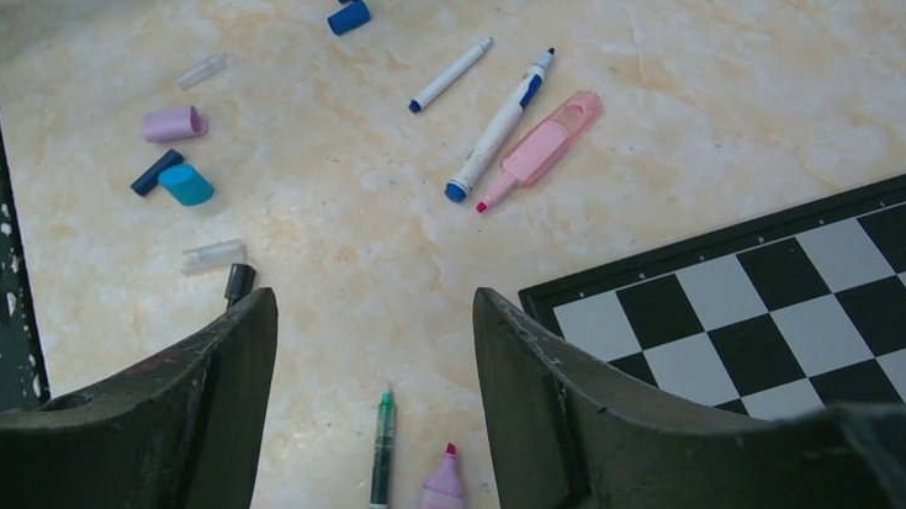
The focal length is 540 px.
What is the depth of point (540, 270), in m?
0.329
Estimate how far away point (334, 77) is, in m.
0.407
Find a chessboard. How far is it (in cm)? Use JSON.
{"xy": [750, 317], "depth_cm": 28.3}
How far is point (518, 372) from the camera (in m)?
0.100
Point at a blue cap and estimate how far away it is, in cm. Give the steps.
Location: (351, 17)
Endpoints: (330, 27), (368, 8)
Size in pixels = sqrt((368 - 330)**2 + (27 - 8)**2) = 42 px
Real size ~ 3.3 cm
Distance = focal length * real size / size in pixels = 540 * 3.3 / 42 = 42.4 cm
